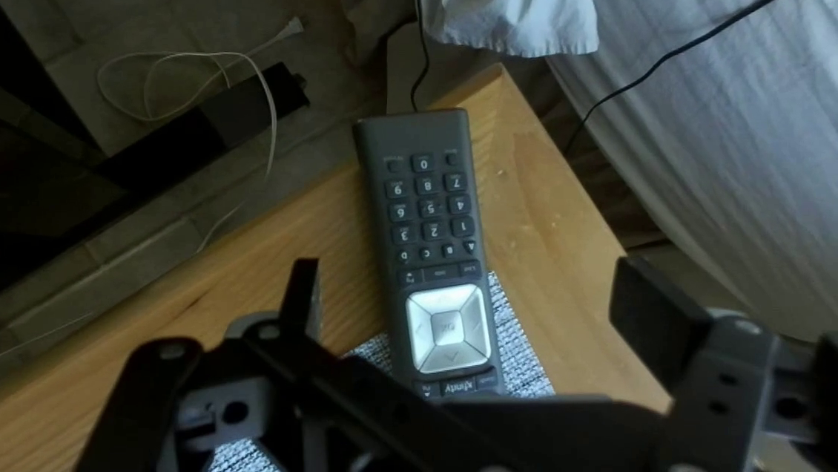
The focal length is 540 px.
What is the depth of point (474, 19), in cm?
49.9
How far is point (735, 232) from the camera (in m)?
0.538
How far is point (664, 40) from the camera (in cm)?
47.5
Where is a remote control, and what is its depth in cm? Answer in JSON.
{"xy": [414, 146], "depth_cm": 23.8}
